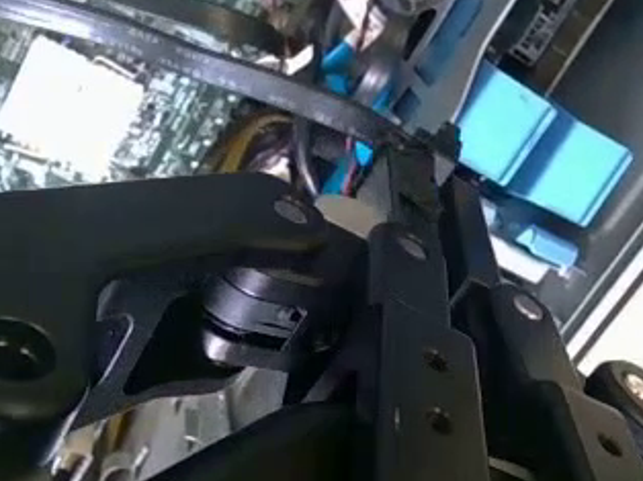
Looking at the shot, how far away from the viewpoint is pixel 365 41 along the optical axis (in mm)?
253

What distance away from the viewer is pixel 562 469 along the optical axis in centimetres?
8.6

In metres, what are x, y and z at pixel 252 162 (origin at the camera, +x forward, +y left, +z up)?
(0.290, 0.024, 0.028)

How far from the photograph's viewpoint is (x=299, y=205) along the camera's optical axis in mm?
115

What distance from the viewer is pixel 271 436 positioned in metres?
0.082

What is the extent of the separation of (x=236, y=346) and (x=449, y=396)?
0.105 ft

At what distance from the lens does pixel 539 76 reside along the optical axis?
0.705ft

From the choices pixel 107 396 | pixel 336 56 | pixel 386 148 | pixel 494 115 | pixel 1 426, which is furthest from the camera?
pixel 336 56

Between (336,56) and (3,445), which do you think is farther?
(336,56)

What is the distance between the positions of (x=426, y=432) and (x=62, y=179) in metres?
0.292

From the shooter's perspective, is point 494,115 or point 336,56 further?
point 336,56

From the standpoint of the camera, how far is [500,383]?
10.8 centimetres

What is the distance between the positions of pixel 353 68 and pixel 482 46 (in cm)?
5.0

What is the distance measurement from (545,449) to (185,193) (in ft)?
0.177

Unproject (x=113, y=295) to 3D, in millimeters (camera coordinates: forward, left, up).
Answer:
(91, 23, -6)

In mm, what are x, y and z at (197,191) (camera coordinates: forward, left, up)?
(106, 16, 6)

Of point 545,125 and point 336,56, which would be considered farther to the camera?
point 336,56

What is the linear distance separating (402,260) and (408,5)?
4.28 inches

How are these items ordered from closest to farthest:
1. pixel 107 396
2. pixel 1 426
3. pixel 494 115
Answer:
1. pixel 1 426
2. pixel 107 396
3. pixel 494 115

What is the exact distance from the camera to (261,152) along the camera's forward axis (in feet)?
0.953

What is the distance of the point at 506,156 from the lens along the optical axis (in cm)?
21.8

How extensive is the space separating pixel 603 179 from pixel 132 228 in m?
0.168

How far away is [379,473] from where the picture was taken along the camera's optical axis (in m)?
0.073
